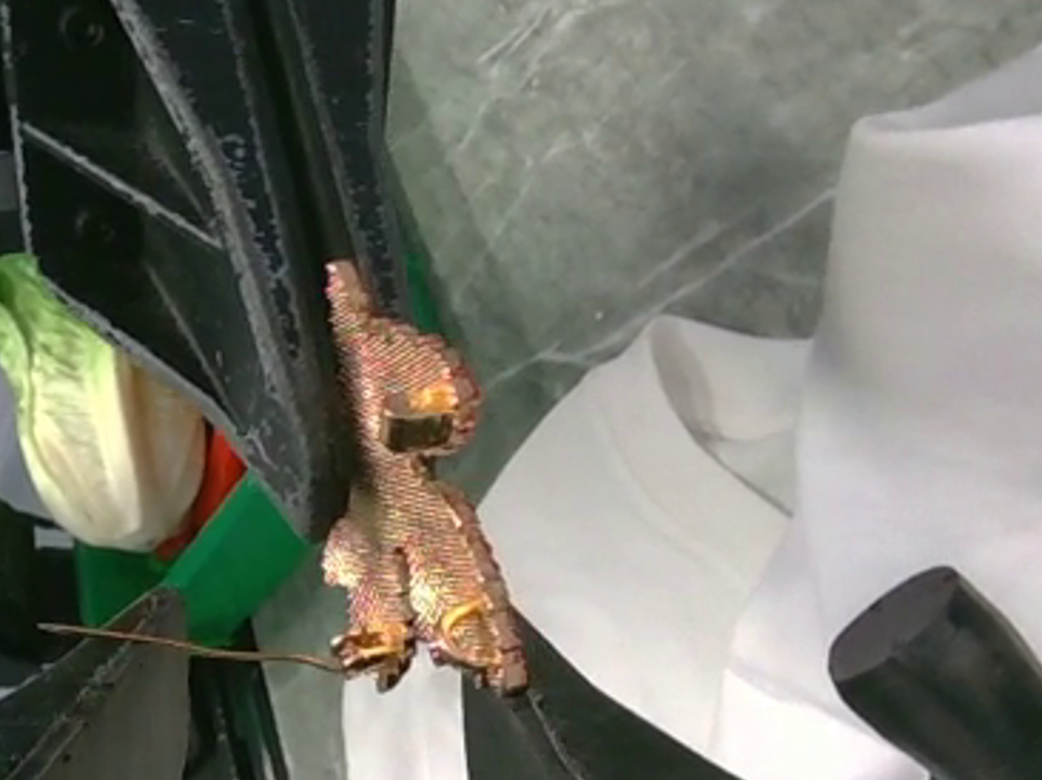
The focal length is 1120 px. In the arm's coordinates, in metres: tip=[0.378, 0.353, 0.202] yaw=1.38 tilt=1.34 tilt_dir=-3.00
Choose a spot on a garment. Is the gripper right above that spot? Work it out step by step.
Garment: pixel (1012, 408)
Where the gripper would land: (825, 670)
Gap right in the picture ≈ 0.054 m
Gap up in the picture ≈ 0.030 m
Picture right, in the arm's axes = (cos(yaw), sin(yaw)) = (cos(1.38), sin(1.38)) = (0.190, 0.982)
Picture up, in the arm's axes = (-sin(yaw), cos(yaw)) = (-0.982, 0.190)
Move = gap right × picture right + gap up × picture up = 0.054 × (0.190, 0.982) + 0.030 × (-0.982, 0.190) = (-0.019, 0.059) m
Goal = tip + move = (0.378, 0.353) + (-0.019, 0.059) = (0.359, 0.412) m
Distance to move = √((-0.019)² + 0.059²) = 0.062 m
Lined up (within 0.02 m)? 0.062 ≥ 0.02, so no
